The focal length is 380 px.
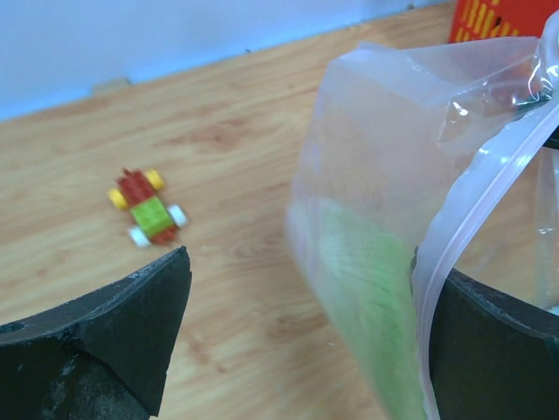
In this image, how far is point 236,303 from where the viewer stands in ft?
1.38

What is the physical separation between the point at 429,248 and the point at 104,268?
41.9 centimetres

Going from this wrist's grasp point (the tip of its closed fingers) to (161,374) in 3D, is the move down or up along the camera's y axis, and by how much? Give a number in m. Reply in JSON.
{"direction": "down", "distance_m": 0.033}

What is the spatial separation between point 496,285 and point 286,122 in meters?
0.35

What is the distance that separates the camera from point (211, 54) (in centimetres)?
62.8

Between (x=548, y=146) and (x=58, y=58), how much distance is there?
2.015ft

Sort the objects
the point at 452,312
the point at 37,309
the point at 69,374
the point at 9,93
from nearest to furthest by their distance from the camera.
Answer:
the point at 69,374
the point at 452,312
the point at 37,309
the point at 9,93

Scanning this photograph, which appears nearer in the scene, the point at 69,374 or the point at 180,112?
the point at 69,374

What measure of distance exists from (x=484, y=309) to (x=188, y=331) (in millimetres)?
368

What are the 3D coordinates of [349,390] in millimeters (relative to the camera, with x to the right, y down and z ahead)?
(70, 180, 370)

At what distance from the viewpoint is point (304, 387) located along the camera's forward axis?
0.38m

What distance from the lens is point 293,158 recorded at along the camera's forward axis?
514 millimetres

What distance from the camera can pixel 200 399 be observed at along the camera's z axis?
375 millimetres

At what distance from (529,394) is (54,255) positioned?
1.648 ft

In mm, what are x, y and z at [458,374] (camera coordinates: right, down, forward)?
(50, 46, 101)

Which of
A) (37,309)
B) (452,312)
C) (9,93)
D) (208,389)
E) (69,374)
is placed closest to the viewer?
(69,374)

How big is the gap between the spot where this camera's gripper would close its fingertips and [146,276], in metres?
0.06

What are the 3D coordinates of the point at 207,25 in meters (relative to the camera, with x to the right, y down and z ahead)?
(-0.110, -0.283, 0.588)

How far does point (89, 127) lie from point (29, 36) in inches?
5.12

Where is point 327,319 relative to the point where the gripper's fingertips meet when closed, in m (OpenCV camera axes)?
(0.044, 0.100, 0.256)

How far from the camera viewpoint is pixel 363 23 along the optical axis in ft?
2.14

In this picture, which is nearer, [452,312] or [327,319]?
[452,312]

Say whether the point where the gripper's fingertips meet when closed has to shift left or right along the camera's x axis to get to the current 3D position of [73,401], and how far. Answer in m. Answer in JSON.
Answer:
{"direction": "left", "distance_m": 0.048}

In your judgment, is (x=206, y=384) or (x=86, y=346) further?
(x=206, y=384)

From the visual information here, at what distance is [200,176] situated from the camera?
19.97 inches

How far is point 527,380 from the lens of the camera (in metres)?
0.07

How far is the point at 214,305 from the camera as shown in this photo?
421 mm
